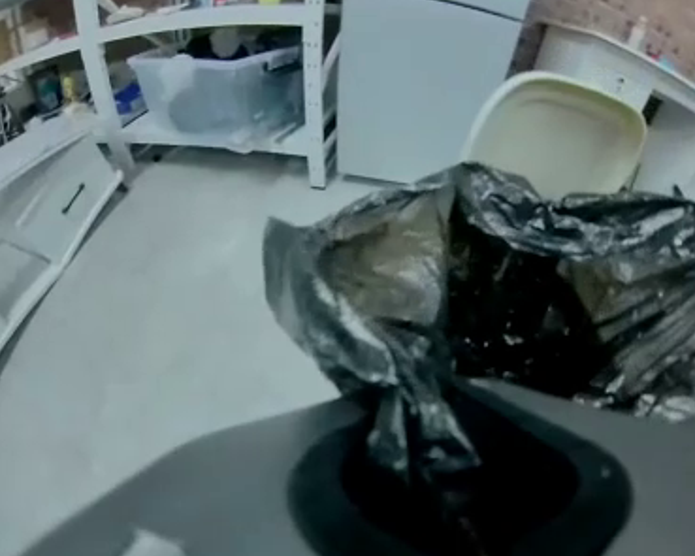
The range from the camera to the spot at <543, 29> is 82.2 centimeters.
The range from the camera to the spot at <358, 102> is 85.0 centimeters.
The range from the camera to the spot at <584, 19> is 70.0 centimeters.
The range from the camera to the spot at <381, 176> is 105.6 centimeters.
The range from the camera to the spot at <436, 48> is 64.8 centimeters.
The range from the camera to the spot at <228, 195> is 111.6 centimeters.
